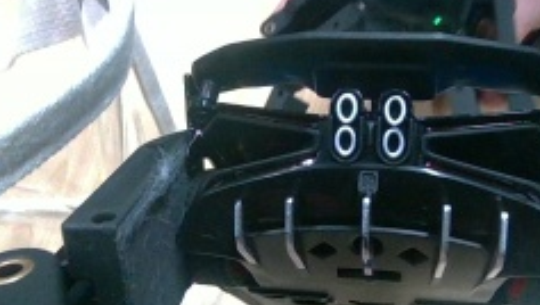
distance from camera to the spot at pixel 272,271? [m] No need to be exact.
Approx. 0.09 m
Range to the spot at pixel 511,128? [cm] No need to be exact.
Approx. 8 cm
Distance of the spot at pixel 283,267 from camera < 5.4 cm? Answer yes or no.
No
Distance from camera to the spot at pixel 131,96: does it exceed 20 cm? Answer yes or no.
Yes
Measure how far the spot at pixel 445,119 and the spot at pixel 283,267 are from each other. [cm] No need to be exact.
Approx. 4 cm
